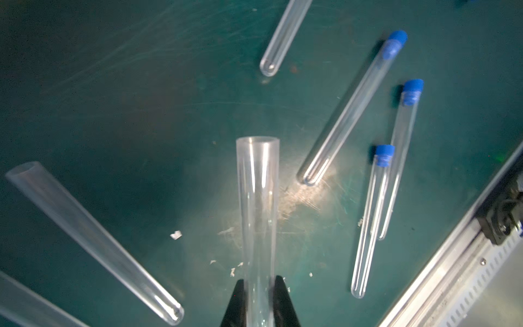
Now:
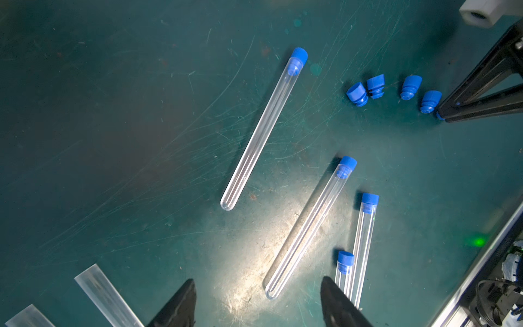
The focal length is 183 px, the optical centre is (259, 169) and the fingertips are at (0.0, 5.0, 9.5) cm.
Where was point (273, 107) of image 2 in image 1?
out of view
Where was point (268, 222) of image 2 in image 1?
[309, 102]
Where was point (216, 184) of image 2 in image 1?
[254, 46]
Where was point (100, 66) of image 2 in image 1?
out of view
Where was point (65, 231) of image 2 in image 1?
[73, 77]
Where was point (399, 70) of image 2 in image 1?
out of view
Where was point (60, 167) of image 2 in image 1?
out of view
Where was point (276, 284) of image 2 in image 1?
[313, 174]
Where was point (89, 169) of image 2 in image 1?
out of view
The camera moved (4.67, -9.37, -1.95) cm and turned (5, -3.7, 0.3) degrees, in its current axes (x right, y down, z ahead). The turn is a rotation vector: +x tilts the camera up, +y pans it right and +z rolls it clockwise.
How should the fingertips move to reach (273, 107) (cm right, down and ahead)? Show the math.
In image 1: out of view, so can't triangulate
Depth ~ 18.2 cm
Right of the camera ~ 1.4 cm
Down from the camera ~ -5.8 cm
Offset = (right, down, depth) - fingertips = (1.4, -5.8, 18.2) - (0.0, 5.0, 9.5) = (1.4, -10.8, 8.7) cm
Between the fingers? no
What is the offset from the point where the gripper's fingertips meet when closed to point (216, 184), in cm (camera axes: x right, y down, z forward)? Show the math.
In image 1: (254, 46)
Lens distortion: small
With the camera's turn undone = (254, 46) rotated by (-5, 3.7, -0.3) degrees = (265, 68)
Parallax in y = 68 - 184 = -116 px
Pixels from centre = 68 - 169 = -101 px
Depth = (focal length * move down - pixels from centre * move ahead) / parallax = (183 * (-9.37) - (-101) * (-1.95)) / (-116) = (-1714.71 - 196.95) / (-116) = -1911.66 / (-116) = 16.5 cm
Right of the camera = (x - centre x) * depth / focal length = (216 - 259) * 16.5 / 183 = -3.9 cm
Down from the camera = (y - centre y) * depth / focal length = (184 - 169) * 16.5 / 183 = 1.4 cm
Offset = (right, down, depth) - fingertips = (-3.9, 1.4, 16.5) - (0.0, 5.0, 9.5) = (-3.9, -3.6, 7.0) cm
Between the fingers? no
